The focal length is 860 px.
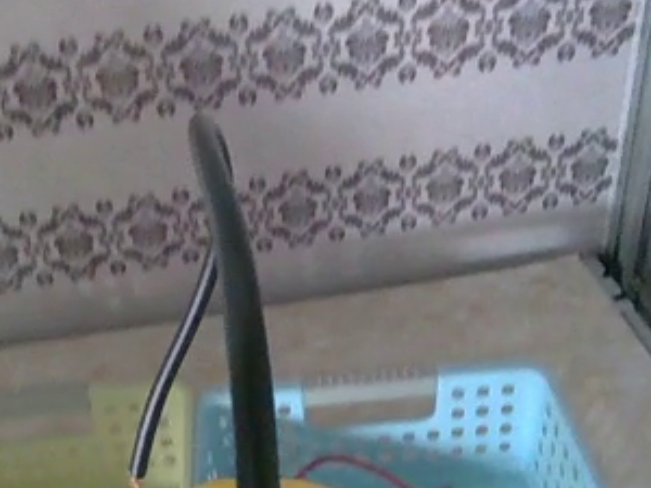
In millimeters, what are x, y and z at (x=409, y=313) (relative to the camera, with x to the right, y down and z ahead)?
(64, 54, 682)

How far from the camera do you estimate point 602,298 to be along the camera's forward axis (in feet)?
2.250

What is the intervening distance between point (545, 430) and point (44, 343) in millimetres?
386

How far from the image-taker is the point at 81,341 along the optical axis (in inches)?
26.48

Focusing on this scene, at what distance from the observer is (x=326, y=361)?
25.32 inches

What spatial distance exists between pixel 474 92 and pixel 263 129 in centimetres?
16.1

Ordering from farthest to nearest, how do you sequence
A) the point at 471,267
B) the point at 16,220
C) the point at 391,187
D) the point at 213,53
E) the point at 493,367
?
1. the point at 471,267
2. the point at 391,187
3. the point at 16,220
4. the point at 213,53
5. the point at 493,367

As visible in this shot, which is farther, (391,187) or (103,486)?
(391,187)

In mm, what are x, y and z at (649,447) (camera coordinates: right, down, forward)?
(205, 129, 569)

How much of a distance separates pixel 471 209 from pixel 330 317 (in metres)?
0.148

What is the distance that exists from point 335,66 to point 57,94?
20.0 centimetres

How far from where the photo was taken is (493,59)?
63.9cm

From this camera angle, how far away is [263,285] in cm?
71.6

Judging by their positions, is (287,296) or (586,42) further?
(287,296)

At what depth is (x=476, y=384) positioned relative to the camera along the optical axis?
0.516 metres

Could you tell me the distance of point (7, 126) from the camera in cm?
59.2

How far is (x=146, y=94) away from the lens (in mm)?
601
